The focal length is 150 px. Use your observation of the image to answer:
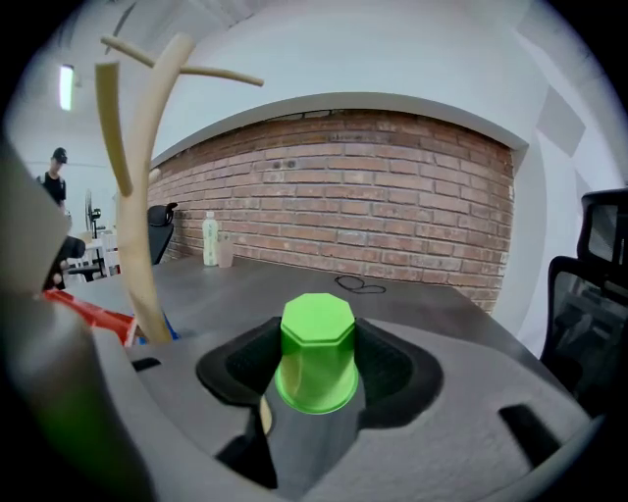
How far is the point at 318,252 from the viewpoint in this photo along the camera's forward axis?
61.0 centimetres

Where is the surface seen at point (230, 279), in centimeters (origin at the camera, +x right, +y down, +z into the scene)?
(-27.8, 11.2, 44.2)

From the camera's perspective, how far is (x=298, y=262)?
25.15 inches

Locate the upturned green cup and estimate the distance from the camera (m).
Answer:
[317,337], 0.078 m

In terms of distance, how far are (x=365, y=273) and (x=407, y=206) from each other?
308 millimetres

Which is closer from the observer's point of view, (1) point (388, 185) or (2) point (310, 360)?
(2) point (310, 360)

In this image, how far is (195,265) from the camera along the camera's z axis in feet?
1.711

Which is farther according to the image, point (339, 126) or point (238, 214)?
point (238, 214)

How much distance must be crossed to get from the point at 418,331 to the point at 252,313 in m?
0.357

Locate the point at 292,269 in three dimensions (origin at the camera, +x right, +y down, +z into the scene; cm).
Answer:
(-9.0, 9.7, 61.0)

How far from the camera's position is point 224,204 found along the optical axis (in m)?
0.714

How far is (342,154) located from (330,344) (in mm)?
632

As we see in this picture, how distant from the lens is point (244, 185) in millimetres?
666

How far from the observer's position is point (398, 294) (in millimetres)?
422

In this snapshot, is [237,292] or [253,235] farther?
[253,235]

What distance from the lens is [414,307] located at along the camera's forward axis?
0.345 meters

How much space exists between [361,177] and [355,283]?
399mm

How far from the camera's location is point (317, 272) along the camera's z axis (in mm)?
593
